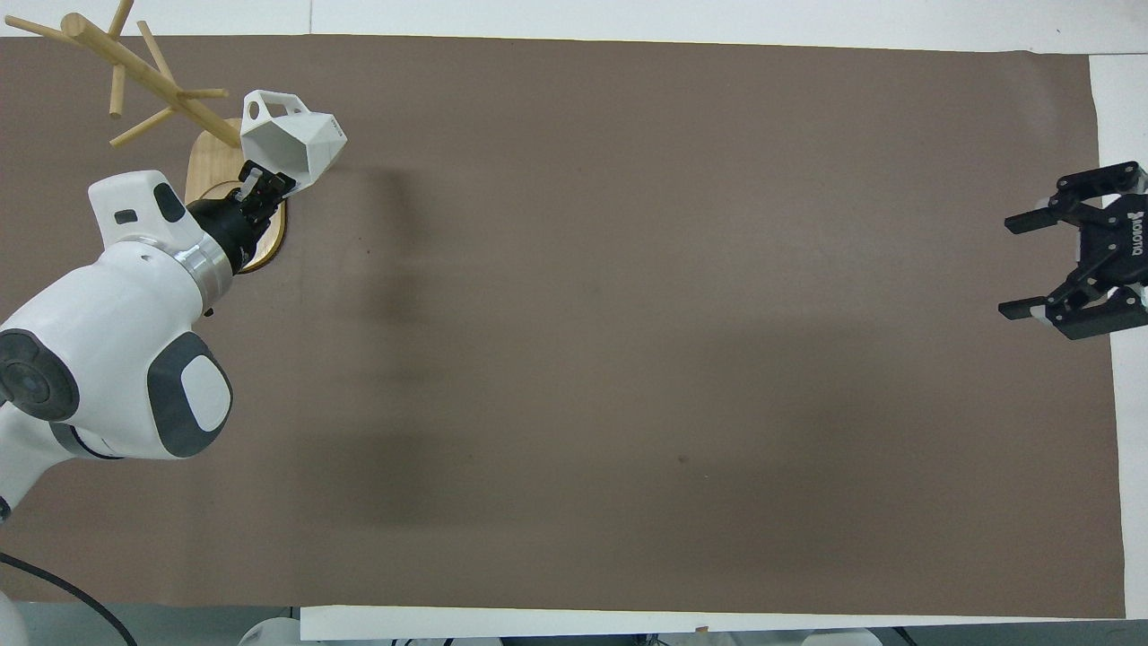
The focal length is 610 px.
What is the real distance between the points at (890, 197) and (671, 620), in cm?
66.3
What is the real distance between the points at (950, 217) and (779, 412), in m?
0.37
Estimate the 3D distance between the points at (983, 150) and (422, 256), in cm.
81.7
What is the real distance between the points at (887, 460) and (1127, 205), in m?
0.45
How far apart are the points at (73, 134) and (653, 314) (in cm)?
87.0
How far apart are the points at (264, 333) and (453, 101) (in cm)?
42.1
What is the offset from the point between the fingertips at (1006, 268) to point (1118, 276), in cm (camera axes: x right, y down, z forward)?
2.4, 1.4, -9.1
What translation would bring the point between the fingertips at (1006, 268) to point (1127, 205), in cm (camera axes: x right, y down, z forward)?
4.6, -4.5, -7.4
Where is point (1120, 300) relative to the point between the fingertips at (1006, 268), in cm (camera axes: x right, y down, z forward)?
1.7, 3.3, -10.0
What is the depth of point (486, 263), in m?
0.86
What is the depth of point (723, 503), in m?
0.84
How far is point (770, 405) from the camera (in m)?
0.84
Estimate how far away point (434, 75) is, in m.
0.88
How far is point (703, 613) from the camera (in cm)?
82.0
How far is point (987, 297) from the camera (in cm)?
85.1
